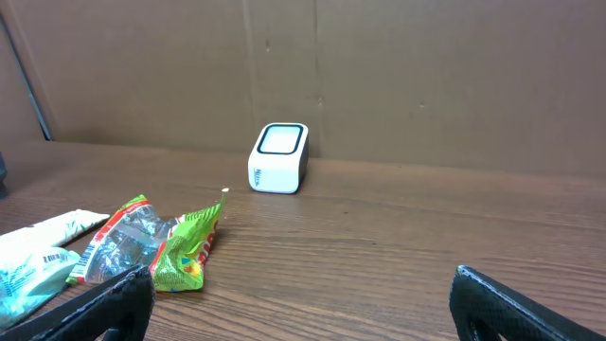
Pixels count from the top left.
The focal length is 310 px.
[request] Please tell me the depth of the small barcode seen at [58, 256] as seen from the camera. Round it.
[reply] 0.35 m
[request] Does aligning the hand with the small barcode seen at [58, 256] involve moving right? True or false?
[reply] False
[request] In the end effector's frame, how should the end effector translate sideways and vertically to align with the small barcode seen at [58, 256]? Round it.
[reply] 0.28 m left and 0.16 m down
